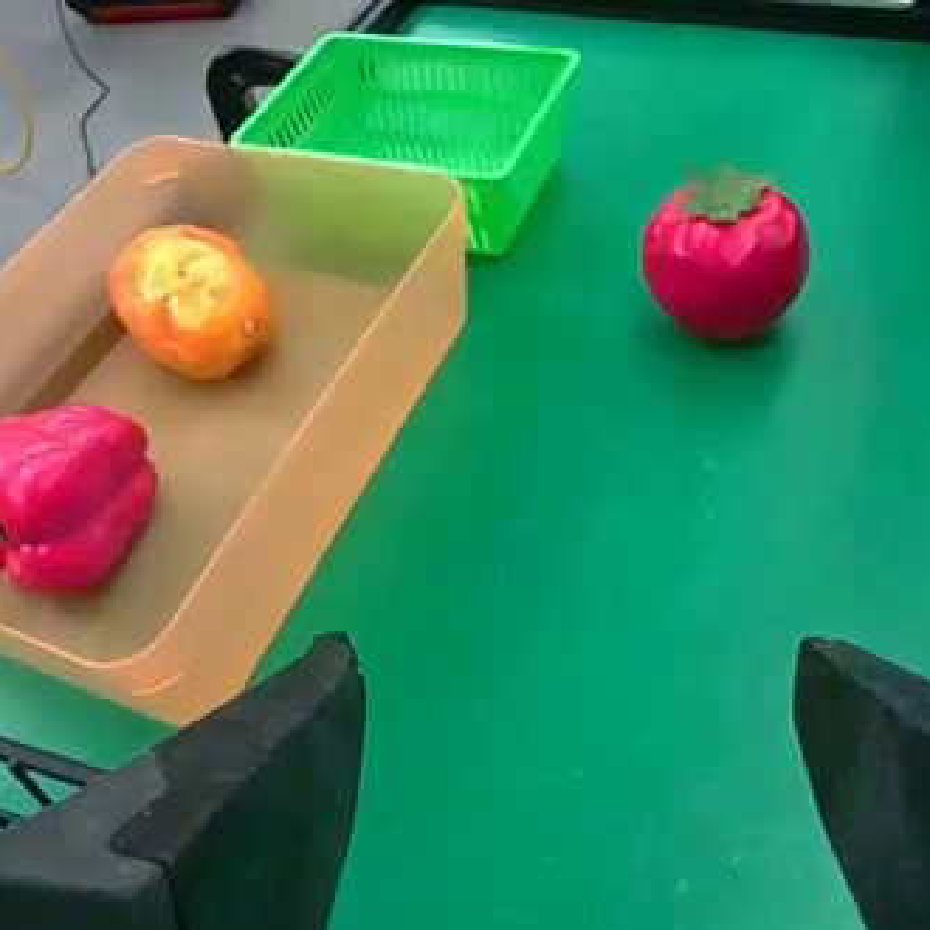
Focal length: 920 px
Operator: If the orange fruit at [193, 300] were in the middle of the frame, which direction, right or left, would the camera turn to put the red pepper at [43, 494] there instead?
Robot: left
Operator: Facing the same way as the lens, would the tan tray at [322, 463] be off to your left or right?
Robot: left
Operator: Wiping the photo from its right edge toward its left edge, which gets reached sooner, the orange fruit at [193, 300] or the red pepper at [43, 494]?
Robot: the orange fruit
